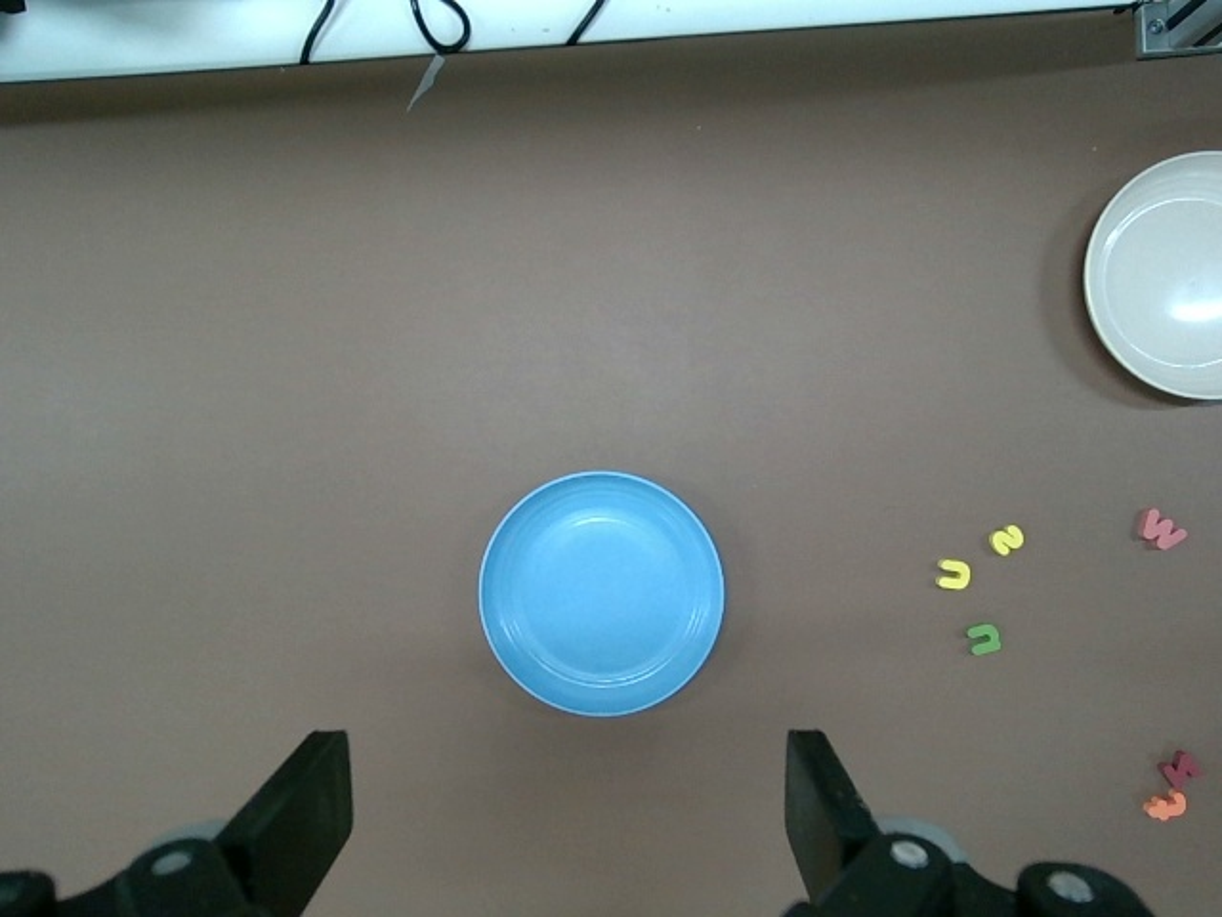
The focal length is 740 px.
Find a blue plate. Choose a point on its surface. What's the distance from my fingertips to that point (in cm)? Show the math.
Where the fingertips would meet: pixel (570, 746), depth ≈ 16.4 cm
Blue plate: pixel (602, 595), depth ≈ 61.1 cm
Ahead = object depth − fingertip depth = 61.1 − 16.4 = 44.7 cm
Right of the fingertips ≈ -0.2 cm
Down from the fingertips ≈ 4.3 cm
Total distance = √(ahead² + right² + down²) = √(44.7² + (-0.2)² + 4.3²) = 44.9 cm
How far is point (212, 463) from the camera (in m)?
0.627
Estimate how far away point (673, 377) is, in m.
0.616
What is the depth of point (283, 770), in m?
0.131
